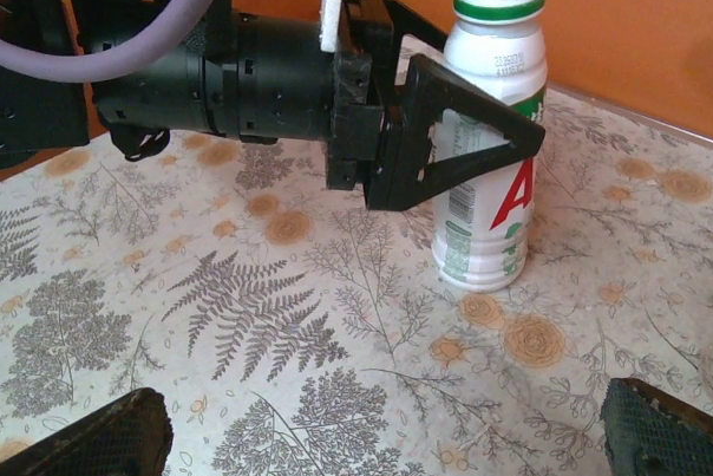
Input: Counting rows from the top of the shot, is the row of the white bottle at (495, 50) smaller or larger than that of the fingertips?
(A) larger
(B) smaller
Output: (B)
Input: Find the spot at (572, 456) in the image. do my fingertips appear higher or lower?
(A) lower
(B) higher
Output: (B)
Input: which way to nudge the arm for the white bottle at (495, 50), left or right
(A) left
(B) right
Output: (B)
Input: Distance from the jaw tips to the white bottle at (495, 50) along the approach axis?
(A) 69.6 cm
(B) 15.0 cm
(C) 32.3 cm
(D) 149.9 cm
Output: (B)
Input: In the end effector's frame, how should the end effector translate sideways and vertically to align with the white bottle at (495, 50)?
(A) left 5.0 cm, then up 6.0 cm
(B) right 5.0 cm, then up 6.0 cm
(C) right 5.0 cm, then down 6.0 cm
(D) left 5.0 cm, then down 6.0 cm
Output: (B)
